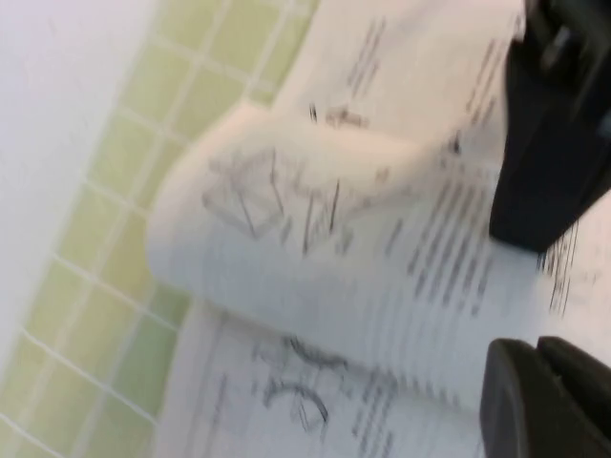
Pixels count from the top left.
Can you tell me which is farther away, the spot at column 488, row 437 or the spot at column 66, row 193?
The spot at column 66, row 193 sits farther back.

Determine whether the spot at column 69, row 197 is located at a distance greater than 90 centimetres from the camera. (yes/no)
no

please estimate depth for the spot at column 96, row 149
About 39.3 centimetres from the camera.

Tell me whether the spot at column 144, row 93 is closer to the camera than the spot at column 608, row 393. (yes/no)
no

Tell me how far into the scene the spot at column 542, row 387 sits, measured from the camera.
It's about 9.0 centimetres away.

